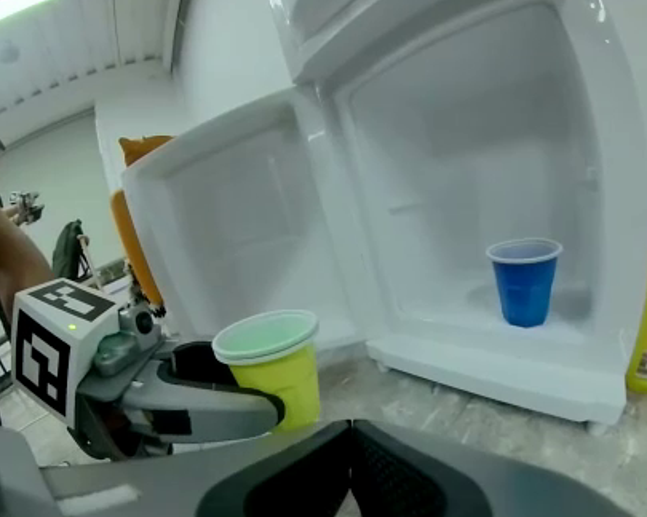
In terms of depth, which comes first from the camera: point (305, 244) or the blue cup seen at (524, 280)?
the blue cup seen at (524, 280)

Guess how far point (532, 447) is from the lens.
roughly 12.5cm

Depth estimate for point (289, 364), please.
roughly 14.2cm

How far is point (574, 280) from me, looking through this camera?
roughly 22.4cm

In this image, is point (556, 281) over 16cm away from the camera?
yes

